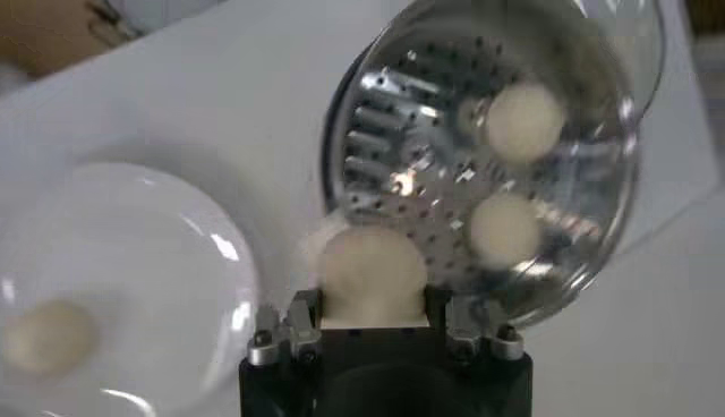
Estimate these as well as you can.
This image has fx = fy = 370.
Give the 3D distance separating the perforated tray at (x=391, y=147) and the point at (x=513, y=52).
A. 76 mm
B. 156 mm
B
Tell me the distance between the camera and the point at (x=241, y=335).
A. 475 mm
B. 1007 mm
A
What's the camera depth reading for the perforated tray at (x=391, y=147)?
A. 168 mm
B. 761 mm
C. 357 mm
C
Distance of the point at (x=26, y=364) relative to the point at (x=556, y=16)?
A. 1283 mm
B. 312 mm
C. 633 mm
C
